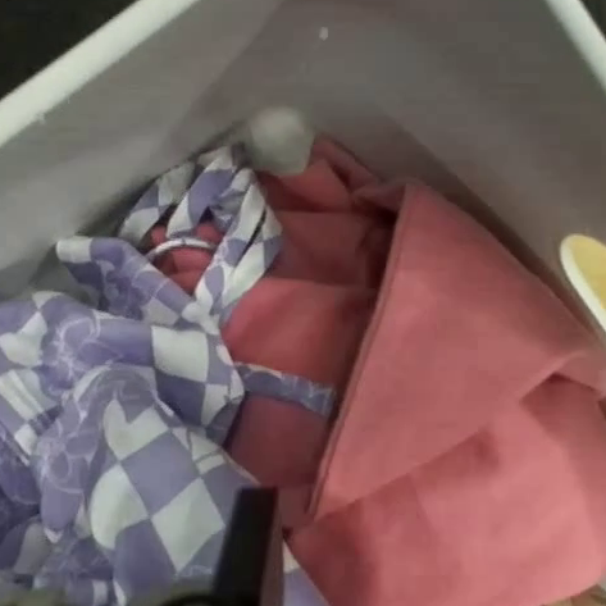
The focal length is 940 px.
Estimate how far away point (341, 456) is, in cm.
24.3
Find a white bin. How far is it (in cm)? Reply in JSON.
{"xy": [441, 60], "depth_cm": 22.5}
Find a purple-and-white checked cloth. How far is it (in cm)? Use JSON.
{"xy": [19, 468], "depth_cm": 24.0}
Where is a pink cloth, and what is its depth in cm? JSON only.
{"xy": [469, 502], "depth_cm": 25.4}
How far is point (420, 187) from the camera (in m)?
0.253
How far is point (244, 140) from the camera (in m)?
0.299
